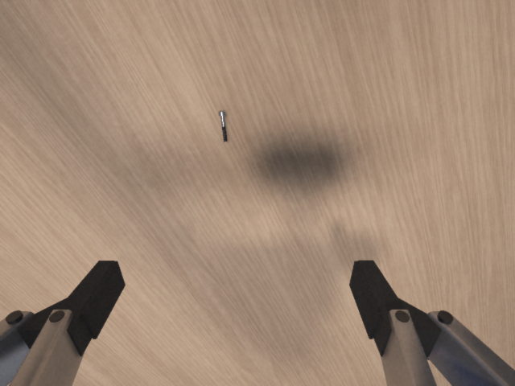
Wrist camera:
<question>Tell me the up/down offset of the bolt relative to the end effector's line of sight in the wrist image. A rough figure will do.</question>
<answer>up 4 centimeters</answer>
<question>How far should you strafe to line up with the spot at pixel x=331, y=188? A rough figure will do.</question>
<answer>right 7 centimeters</answer>
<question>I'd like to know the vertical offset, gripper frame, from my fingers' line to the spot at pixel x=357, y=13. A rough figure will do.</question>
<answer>up 11 centimeters</answer>
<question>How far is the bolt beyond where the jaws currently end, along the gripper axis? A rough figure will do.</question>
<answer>10 centimeters</answer>
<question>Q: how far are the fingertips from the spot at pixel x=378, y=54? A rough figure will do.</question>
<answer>16 centimeters</answer>
